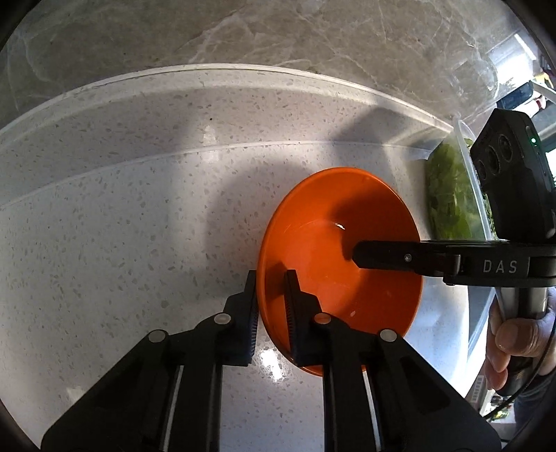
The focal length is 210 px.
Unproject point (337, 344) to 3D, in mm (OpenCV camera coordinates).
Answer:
(23, 40, 63)

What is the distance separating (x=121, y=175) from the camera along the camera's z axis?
4.97 inches

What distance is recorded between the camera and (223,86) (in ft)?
0.33

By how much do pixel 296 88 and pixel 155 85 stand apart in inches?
3.33

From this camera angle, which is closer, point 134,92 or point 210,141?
point 134,92

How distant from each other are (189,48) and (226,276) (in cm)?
13.8

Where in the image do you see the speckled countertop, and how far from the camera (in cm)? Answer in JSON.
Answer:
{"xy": [138, 226], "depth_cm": 12.5}

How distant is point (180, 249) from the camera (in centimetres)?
13.2

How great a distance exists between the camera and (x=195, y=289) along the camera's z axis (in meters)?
0.13

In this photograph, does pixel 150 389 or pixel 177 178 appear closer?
pixel 150 389

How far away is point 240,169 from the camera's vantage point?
0.528ft

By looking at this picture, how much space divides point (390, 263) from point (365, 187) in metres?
0.06

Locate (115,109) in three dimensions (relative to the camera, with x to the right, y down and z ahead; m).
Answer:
(-0.084, -0.062, 0.080)

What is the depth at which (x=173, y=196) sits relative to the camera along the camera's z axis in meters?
0.14

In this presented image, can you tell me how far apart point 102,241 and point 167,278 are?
0.05m

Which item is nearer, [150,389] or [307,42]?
[150,389]

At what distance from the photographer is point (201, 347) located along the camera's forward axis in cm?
6.1

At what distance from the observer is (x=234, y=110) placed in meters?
0.12
